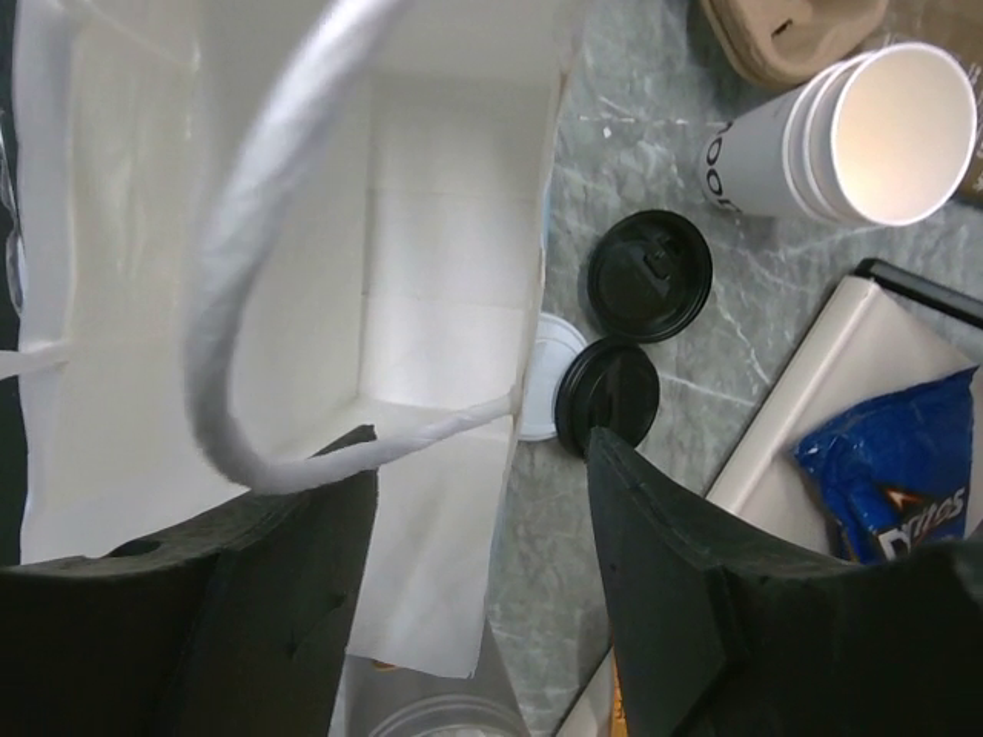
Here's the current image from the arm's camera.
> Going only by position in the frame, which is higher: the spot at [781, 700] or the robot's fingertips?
The robot's fingertips.
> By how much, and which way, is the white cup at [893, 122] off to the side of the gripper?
Right: 8.0 in.
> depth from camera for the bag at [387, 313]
15.7 in.
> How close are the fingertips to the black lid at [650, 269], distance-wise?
12.4 in.
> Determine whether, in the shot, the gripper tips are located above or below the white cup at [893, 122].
Below.
